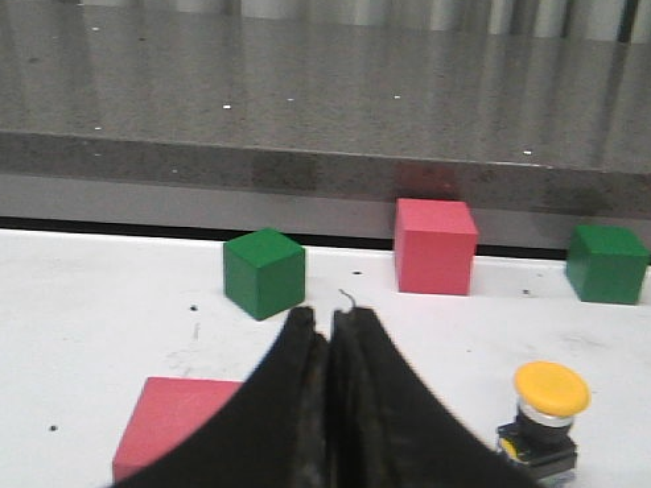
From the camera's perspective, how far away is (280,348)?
0.101 meters

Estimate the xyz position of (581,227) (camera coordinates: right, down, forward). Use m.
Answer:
(0.225, -0.015, 0.565)

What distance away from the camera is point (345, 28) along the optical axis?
3.529 ft

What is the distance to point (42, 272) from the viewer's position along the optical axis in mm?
542

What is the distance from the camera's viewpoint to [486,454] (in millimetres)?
72

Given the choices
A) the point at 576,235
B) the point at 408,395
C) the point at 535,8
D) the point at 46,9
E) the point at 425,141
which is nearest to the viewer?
the point at 408,395

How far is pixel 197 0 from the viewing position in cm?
111.4

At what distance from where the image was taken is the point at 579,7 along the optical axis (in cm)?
113.1

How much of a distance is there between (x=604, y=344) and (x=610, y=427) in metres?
0.092

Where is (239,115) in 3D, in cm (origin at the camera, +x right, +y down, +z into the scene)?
(-8.5, -12.8, 63.8)

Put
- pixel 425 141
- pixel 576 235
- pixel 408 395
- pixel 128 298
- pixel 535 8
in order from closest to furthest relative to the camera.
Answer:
pixel 408 395 < pixel 128 298 < pixel 576 235 < pixel 425 141 < pixel 535 8

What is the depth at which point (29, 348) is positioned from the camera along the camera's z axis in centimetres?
45.8

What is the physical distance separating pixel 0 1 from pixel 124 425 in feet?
3.076

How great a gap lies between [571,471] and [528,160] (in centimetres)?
30.0

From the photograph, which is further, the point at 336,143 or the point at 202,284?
the point at 336,143

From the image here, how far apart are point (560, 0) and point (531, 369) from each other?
3.155 ft

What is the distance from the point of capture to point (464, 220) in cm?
53.4

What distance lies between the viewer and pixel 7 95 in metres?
0.643

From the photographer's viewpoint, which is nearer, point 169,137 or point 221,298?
point 221,298

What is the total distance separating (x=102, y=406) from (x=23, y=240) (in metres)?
0.238

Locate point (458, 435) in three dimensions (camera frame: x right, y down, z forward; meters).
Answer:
(0.015, 0.022, 0.076)

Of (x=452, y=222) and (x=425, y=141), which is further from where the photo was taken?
(x=425, y=141)

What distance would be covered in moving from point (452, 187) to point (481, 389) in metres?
0.196
